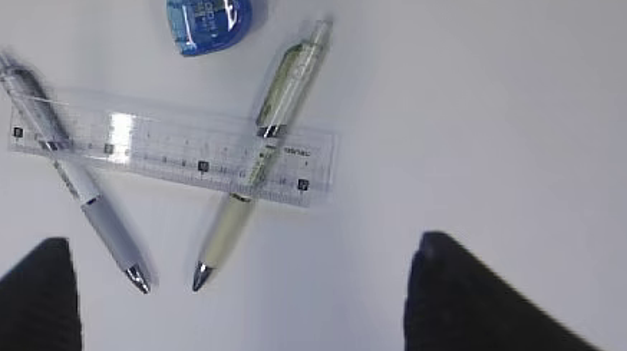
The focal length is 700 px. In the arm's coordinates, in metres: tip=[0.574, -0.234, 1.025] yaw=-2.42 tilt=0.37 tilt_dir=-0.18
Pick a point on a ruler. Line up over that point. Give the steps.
Ruler: at (131, 135)
Going straight down, the gripper lands at: (336, 95)
Offset right in the picture ≈ -0.106 m
Offset up in the picture ≈ -0.023 m
Picture right, in the arm's axes = (cos(yaw), sin(yaw)) = (cos(-2.42), sin(-2.42)) = (-0.751, -0.661)
Picture up, in the arm's axes = (-sin(yaw), cos(yaw)) = (0.661, -0.751)
Move = offset right × picture right + offset up × picture up = -0.106 × (-0.751, -0.661) + (-0.023) × (0.661, -0.751) = (0.064, 0.087) m
New position = tip + move = (0.574, -0.234) + (0.064, 0.087) = (0.638, -0.147) m
Distance to move = √(0.064² + 0.087²) = 0.108 m
Already lined up (within 0.02 m)? 0.108 ≥ 0.02, so no
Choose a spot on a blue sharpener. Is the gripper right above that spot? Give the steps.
Blue sharpener: at (210, 13)
Going straight down, the gripper lands at: (336, 95)
Offset right in the picture ≈ -0.060 m
Offset up in the picture ≈ 0.039 m
Picture right, in the arm's axes = (cos(yaw), sin(yaw)) = (cos(-2.42), sin(-2.42)) = (-0.751, -0.661)
Picture up, in the arm's axes = (-sin(yaw), cos(yaw)) = (0.661, -0.751)
Move = offset right × picture right + offset up × picture up = -0.060 × (-0.751, -0.661) + 0.039 × (0.661, -0.751) = (0.071, 0.010) m
New position = tip + move = (0.574, -0.234) + (0.071, 0.010) = (0.645, -0.224) m
Distance to move = √(0.071² + 0.010²) = 0.072 m
Lined up (within 0.02 m)? 0.072 ≥ 0.02, so no
